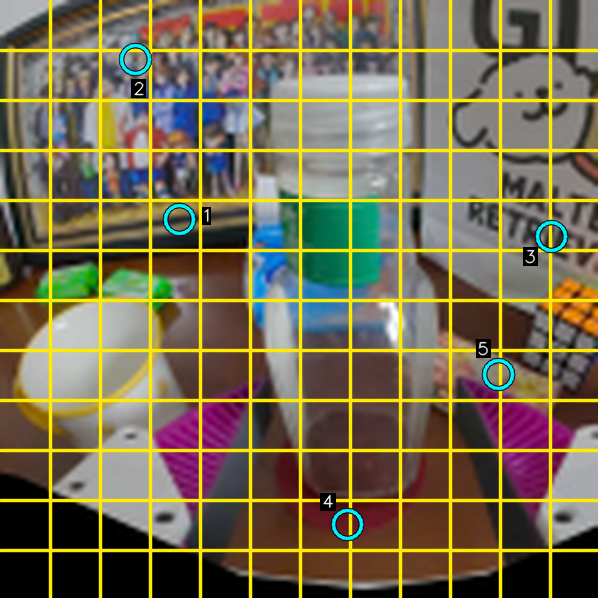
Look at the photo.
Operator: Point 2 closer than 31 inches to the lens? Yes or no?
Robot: Yes
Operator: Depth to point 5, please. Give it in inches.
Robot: It's roughly 9.2 inches from the lens.
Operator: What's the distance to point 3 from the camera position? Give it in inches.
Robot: It's 10.0 inches away.
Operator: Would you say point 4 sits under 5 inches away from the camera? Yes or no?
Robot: No
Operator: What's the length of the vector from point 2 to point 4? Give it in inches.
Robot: About 19.2 inches.
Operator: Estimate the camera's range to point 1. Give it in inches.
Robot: That's 17.6 inches.
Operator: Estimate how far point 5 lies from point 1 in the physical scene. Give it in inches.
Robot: Roughly 14.9 inches.
